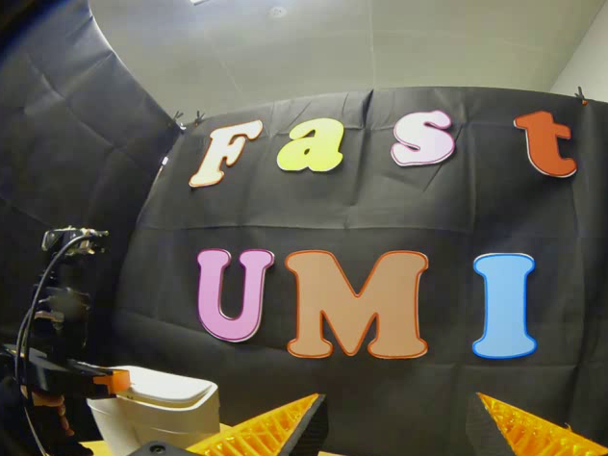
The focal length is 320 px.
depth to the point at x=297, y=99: 126.1 cm
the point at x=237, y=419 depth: 74.0 cm
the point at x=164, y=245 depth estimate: 109.3 cm
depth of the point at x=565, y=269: 56.1 cm
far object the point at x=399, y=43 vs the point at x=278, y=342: The point at x=399, y=43
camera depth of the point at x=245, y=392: 75.9 cm
